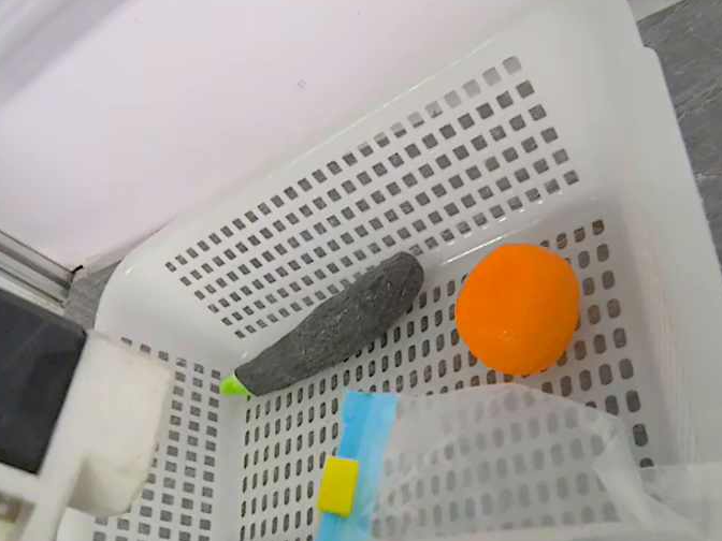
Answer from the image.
> From where this photo was taken, how far away is the point at (208,438)? (in cm) No need to be exact. Tell me briefly.
49 cm.
> Camera distance of the point at (504,282)? (in cm) No need to be exact. Tell me briefly.
I'd say 36 cm.
> What depth does the camera see the point at (446,363) at? (in cm) No need to be exact. Tell me briefly.
About 42 cm from the camera.
> How far away does the point at (576,275) sit from the point where this was shot? (in cm) No need to be exact. Tell me briefly.
I'd say 40 cm.
> The point at (294,419): more than 84 cm from the lens or not?
No
> Tell me the distance between the camera and the point at (500,283). (in cm) No need to be exact. Tell me briefly.
The depth is 37 cm.
> Could you estimate how far the point at (470,359) is from the camera? (in cm) No need to be exact. Tell me briefly.
41 cm from the camera.
